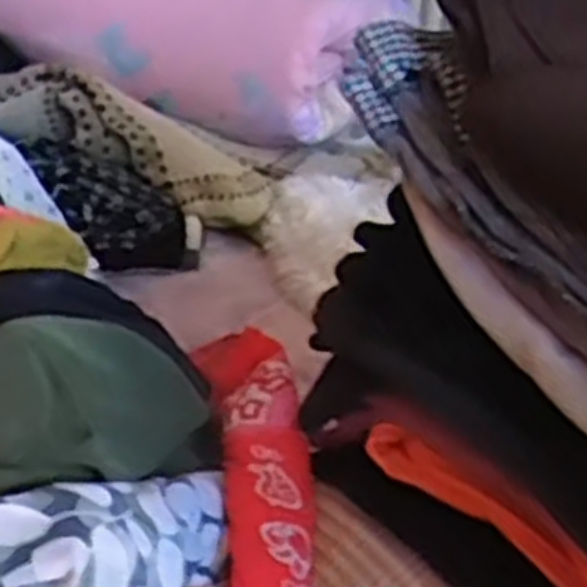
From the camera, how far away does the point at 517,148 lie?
0.518 metres

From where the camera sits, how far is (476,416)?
22.33 inches

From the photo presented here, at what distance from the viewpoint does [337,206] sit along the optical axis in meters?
1.131

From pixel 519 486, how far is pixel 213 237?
0.701m

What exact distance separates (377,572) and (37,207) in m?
0.396

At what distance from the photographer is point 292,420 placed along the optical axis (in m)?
0.734

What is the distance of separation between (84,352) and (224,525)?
0.452ft

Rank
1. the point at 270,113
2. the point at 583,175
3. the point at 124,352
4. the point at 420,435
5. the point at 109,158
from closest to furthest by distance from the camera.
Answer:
1. the point at 583,175
2. the point at 420,435
3. the point at 124,352
4. the point at 109,158
5. the point at 270,113

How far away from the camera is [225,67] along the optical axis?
4.062 ft

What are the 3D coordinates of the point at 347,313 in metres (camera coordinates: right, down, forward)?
(0.034, 0.012, 0.673)

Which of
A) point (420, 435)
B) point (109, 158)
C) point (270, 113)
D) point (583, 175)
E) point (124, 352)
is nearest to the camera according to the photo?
point (583, 175)

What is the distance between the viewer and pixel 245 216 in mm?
1161

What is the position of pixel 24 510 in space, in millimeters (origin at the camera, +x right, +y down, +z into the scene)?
(-138, 111, 558)

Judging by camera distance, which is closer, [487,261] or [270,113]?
[487,261]

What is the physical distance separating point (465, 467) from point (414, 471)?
49mm

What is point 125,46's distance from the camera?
4.190ft

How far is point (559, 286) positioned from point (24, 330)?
1.007 feet

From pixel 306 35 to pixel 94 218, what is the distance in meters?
0.329

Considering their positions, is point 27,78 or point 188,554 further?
point 27,78

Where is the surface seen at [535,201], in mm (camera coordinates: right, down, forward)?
(115, -44, 513)

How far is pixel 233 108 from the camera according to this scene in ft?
4.104

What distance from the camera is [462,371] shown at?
22.27 inches
